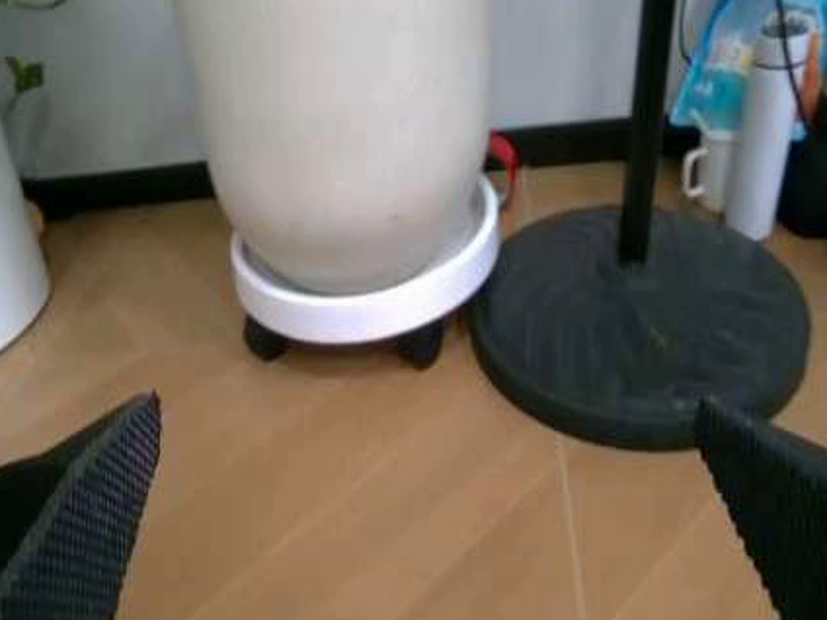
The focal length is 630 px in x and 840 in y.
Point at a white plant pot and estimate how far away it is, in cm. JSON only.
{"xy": [338, 43], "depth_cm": 65.0}
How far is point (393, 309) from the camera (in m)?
0.799
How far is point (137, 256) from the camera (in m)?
1.210
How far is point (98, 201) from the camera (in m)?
1.363
